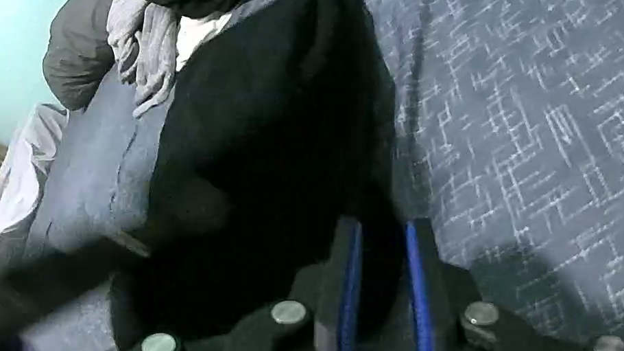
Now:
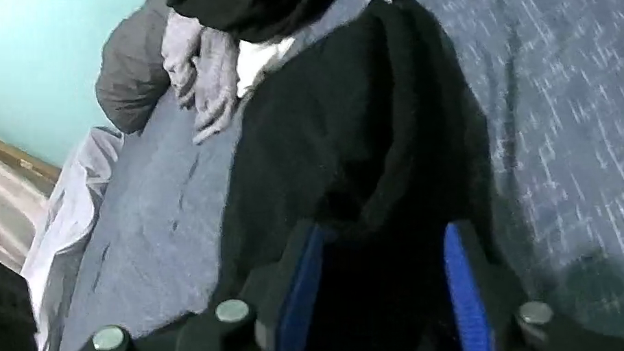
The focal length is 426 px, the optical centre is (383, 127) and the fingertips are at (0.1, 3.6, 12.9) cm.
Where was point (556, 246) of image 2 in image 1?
[448, 204]
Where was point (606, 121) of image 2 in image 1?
[502, 88]
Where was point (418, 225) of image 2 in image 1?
[327, 192]
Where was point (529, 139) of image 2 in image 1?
[430, 106]
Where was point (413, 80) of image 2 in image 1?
[335, 54]
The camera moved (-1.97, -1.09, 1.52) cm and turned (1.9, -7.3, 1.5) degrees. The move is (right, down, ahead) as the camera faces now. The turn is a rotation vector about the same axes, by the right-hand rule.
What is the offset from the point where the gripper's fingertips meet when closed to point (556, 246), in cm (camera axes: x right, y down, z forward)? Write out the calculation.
In image 1: (448, 204)
Lens distortion: too large to triangulate
Depth ≈ 16.1 cm
Right of the camera ≈ 7.2 cm
Down from the camera ≈ 4.9 cm
From the fingertips = (right, down, depth) - fingertips = (7.2, 4.9, 16.1) - (0.1, 3.6, 12.9) = (7.1, 1.3, 3.2) cm
Would closing now pinch that exact spot? no
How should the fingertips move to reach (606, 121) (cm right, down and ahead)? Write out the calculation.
In image 1: (502, 88)
Lens distortion: too large to triangulate
Depth ≈ 17.1 cm
Right of the camera ≈ 9.9 cm
Down from the camera ≈ -0.3 cm
From the fingertips = (right, down, depth) - fingertips = (9.9, -0.3, 17.1) - (0.1, 3.6, 12.9) = (9.8, -3.9, 4.2) cm
Would closing now pinch that exact spot? no
